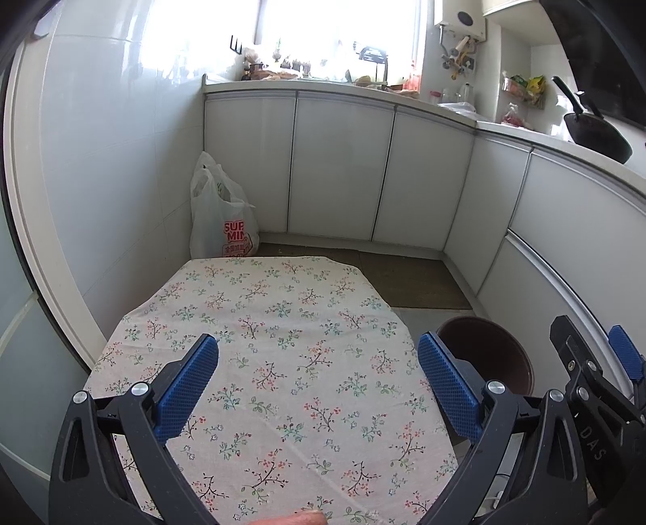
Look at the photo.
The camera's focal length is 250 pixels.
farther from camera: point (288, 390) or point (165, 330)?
point (165, 330)
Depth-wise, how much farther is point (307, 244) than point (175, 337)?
roughly 0.801 metres
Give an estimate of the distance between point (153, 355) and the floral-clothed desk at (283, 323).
roughly 0.259 metres
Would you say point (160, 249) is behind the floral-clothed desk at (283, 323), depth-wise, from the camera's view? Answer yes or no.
yes
